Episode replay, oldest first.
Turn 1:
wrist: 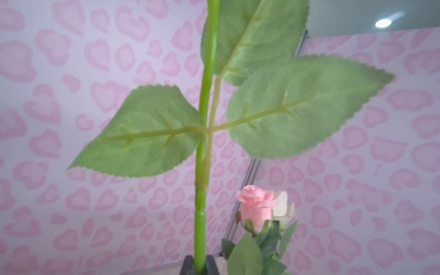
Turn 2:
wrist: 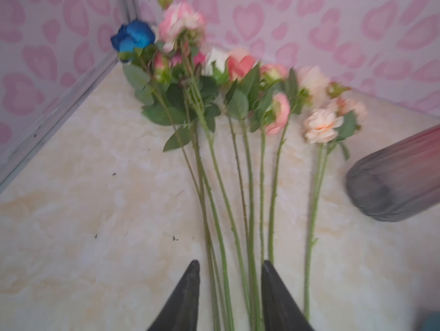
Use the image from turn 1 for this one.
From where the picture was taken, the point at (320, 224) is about 69.7cm away.
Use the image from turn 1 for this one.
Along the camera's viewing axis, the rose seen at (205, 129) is 7.7cm out.
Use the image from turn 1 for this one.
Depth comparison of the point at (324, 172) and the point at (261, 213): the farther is the point at (324, 172).
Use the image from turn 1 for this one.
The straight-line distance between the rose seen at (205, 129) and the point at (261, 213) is 20.8cm.
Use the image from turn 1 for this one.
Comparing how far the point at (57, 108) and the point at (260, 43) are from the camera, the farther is the point at (57, 108).
